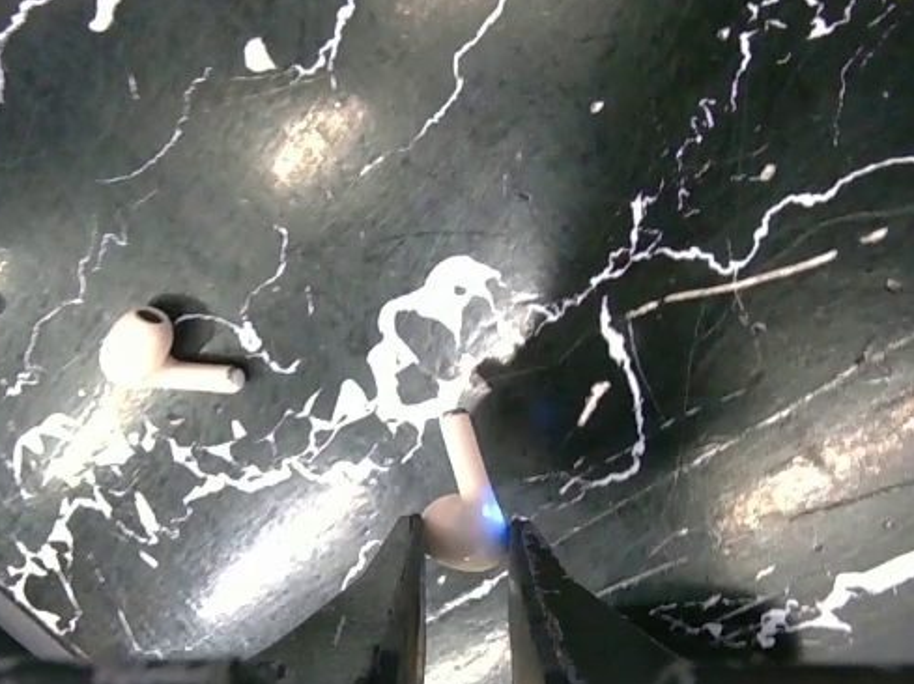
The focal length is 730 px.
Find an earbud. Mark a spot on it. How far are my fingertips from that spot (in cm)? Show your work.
Where the fingertips would meet: at (467, 529), depth ≈ 14.9 cm
Earbud: at (462, 524), depth ≈ 14.2 cm
Ahead = object depth - fingertip depth = 14.2 - 14.9 = -0.7 cm
Right of the fingertips ≈ -0.1 cm
Down from the fingertips ≈ -0.2 cm
Straight-line distance = √(ahead² + right² + down²) = √((-0.7)² + (-0.1)² + (-0.2)²) = 0.7 cm
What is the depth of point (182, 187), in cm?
15.2
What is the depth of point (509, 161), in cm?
13.0
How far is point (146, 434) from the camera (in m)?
0.189
